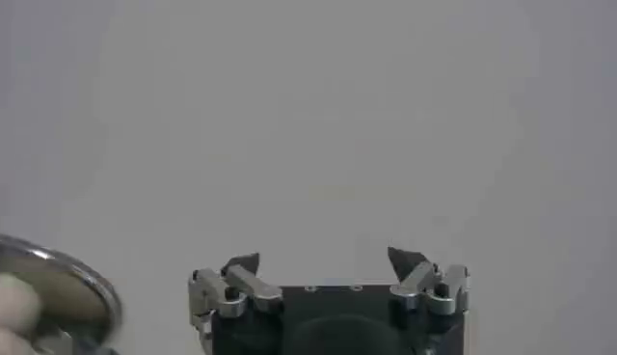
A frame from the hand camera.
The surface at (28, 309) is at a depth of 33.6 cm.
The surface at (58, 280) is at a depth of 35.5 cm.
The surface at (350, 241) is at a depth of 39.3 cm.
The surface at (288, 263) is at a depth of 38.8 cm.
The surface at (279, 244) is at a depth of 38.2 cm.
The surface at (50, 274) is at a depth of 35.3 cm.
